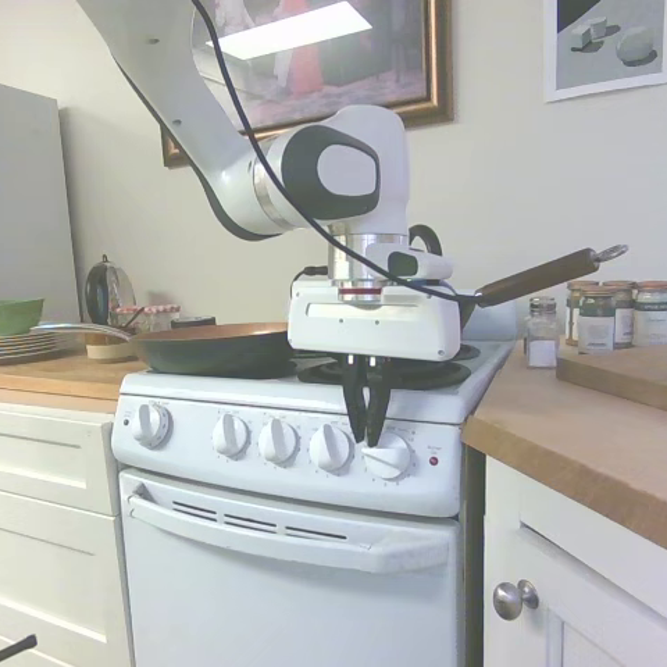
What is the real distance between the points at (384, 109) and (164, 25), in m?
0.224
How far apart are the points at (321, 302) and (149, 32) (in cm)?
30.8
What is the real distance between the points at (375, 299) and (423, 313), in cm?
5.5
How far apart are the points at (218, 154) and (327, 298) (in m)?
0.188
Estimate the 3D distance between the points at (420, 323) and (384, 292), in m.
0.048
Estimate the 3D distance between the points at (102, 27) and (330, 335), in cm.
35.6
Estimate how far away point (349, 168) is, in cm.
49.6
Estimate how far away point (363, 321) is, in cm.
57.8
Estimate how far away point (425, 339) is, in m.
0.533
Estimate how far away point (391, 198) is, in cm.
54.8
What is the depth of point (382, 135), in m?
0.540
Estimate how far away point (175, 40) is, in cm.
46.9
